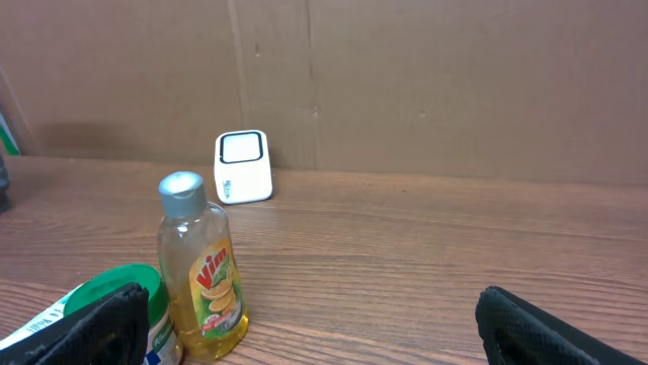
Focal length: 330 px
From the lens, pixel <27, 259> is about 17.0 inches away.
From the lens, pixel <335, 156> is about 25.3 inches away.
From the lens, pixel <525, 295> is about 13.2 inches away.
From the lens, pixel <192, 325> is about 10.5 inches away.
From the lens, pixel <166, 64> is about 25.4 inches away.
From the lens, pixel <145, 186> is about 24.6 inches away.
